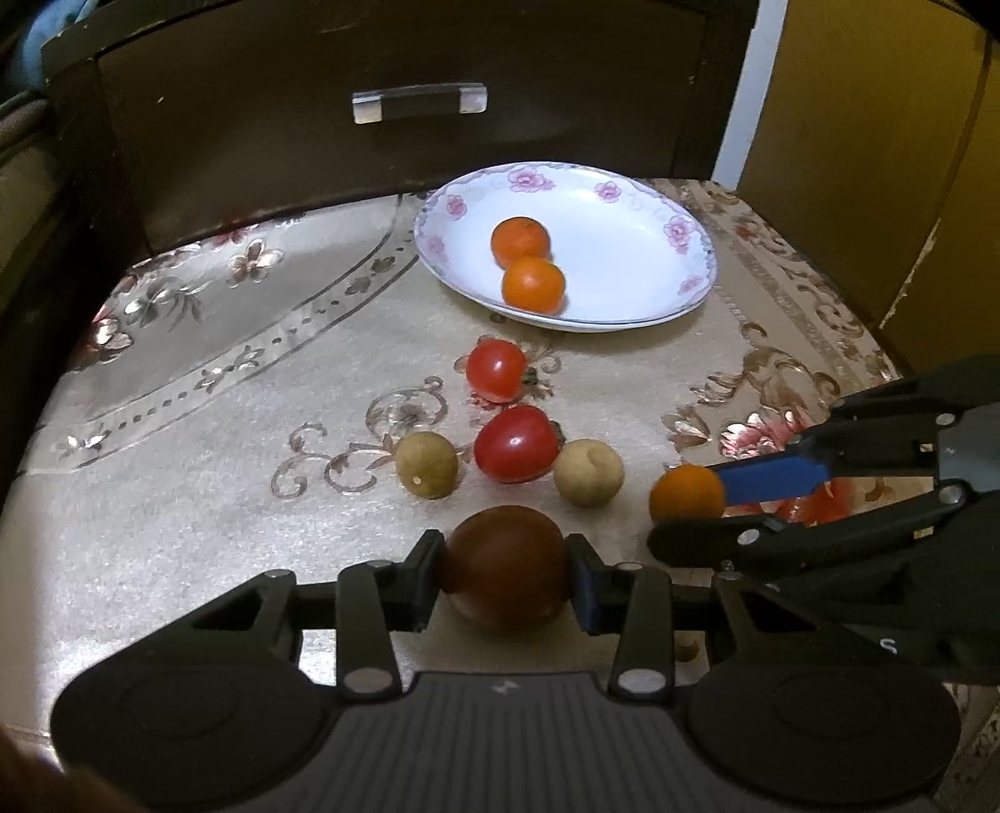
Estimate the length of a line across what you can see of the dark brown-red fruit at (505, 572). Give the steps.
Real size: about 3.6 cm
Endpoints: (505, 505), (505, 630)
Size in pixels = 630 - 505 = 125 px
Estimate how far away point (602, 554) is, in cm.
17.7
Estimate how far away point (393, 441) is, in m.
0.20
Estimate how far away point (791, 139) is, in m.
0.63
